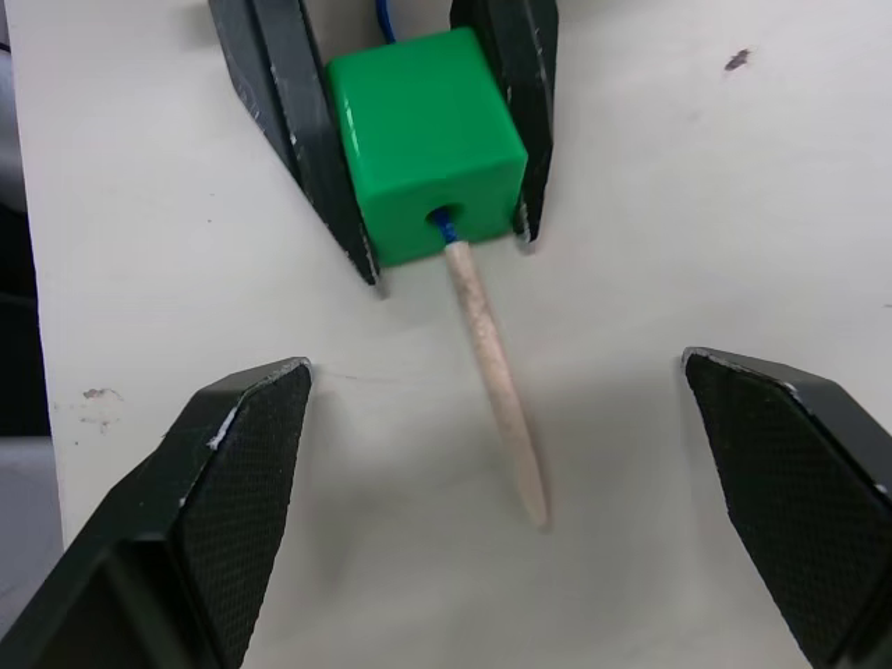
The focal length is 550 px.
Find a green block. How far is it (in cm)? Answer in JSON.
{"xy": [428, 133], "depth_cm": 8.9}
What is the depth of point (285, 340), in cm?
10.5
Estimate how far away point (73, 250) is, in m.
0.112
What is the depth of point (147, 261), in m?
0.111
